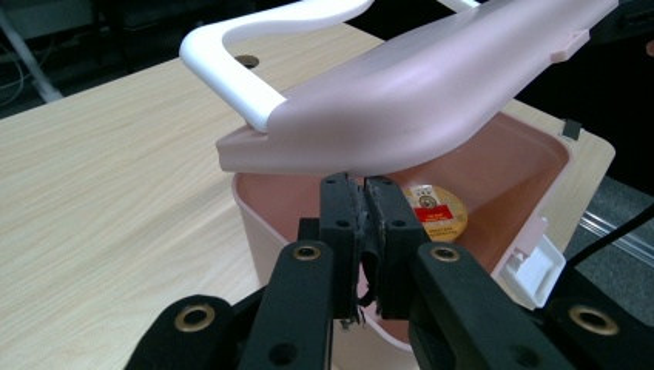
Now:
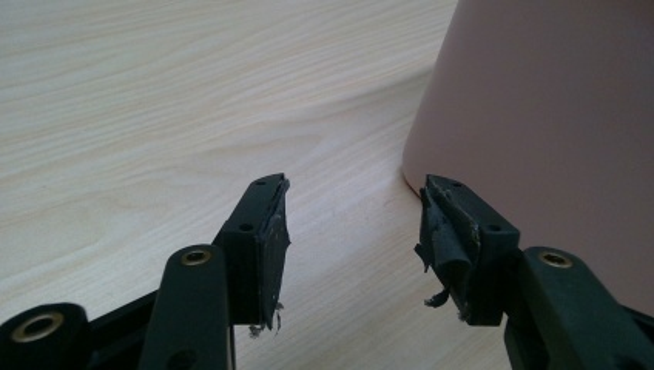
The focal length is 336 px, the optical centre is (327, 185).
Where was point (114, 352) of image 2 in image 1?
on the gripper
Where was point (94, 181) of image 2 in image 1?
[54, 340]
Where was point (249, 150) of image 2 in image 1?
[161, 288]
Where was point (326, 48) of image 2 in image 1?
[211, 188]
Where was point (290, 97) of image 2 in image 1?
[187, 237]
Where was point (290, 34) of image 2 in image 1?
[184, 181]
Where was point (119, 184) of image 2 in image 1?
[73, 337]
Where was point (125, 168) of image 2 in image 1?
[75, 324]
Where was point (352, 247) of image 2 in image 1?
hidden
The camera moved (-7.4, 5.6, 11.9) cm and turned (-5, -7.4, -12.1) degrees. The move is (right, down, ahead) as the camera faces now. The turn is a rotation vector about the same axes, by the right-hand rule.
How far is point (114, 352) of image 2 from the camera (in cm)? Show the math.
Same point in image 1: it moves with the camera, so can't triangulate
Estimated depth ≈ 6.1 cm
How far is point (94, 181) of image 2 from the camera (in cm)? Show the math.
Same point in image 1: (54, 340)
Lens distortion: small
Without the rotation = (54, 340) rotated by (5, 7.4, 12.1) degrees = (106, 245)
Disparity in y = 245 - 181 = 64 px
Pixels from centre = 245 - 185 = 60 px
Depth = (focal length × move down - pixels from centre × move ahead) / disparity = (336 × 5.6 - 60 × 11.9) / 64 = (1881.6 - 714) / 64 = 1167.6 / 64 = 18.2 cm
